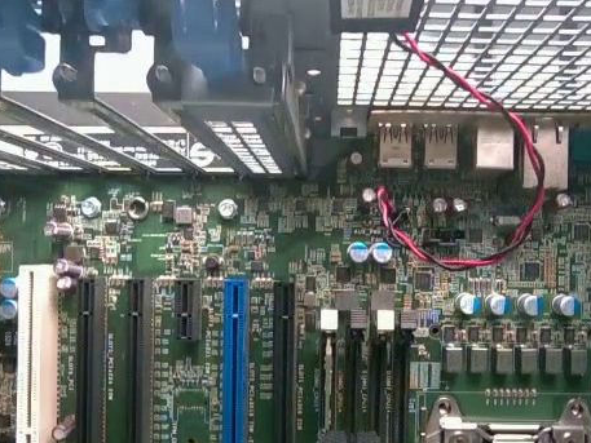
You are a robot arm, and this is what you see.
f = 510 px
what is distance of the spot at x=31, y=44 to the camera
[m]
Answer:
about 0.106 meters
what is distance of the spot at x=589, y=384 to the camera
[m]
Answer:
about 0.205 meters
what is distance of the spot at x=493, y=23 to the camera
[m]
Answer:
about 0.113 meters
